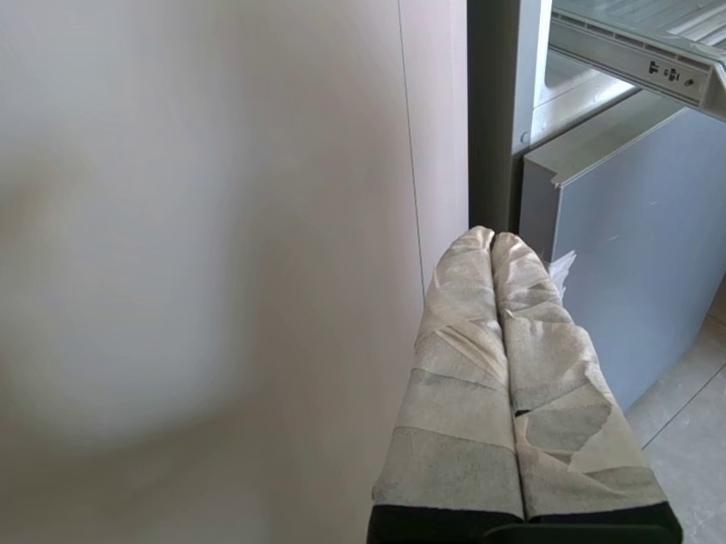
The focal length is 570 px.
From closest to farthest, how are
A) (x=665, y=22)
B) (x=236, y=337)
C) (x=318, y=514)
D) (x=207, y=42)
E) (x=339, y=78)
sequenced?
(x=207, y=42), (x=339, y=78), (x=236, y=337), (x=665, y=22), (x=318, y=514)

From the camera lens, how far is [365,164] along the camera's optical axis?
0.456 metres

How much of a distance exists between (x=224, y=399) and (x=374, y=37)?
31.5 centimetres

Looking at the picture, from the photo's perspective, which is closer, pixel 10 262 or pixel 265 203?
pixel 10 262

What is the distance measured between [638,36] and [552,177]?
133mm

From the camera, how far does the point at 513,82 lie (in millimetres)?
486

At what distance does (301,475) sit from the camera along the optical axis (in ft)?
2.114

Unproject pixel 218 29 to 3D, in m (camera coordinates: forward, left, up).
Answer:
(0.336, 0.079, 0.136)

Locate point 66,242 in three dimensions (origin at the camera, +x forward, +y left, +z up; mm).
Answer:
(353, 167, 17)

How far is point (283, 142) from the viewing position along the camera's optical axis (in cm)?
40.0

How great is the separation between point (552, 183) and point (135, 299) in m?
0.348

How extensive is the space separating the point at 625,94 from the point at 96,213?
20.66 inches

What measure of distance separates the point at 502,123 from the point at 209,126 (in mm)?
272

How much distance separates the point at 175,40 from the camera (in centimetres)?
32.6

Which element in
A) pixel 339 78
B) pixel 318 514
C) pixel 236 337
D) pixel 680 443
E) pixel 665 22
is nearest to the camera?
pixel 339 78

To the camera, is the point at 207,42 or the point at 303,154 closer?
the point at 207,42

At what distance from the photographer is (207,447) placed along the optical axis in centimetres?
52.3

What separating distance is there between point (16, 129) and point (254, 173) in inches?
5.25

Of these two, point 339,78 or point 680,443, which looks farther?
point 680,443

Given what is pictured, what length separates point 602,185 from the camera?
0.536m

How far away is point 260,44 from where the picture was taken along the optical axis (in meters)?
0.354

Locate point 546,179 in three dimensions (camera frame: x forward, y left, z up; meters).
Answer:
(0.514, -0.169, 0.086)

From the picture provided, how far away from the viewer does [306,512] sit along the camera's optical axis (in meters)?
0.698
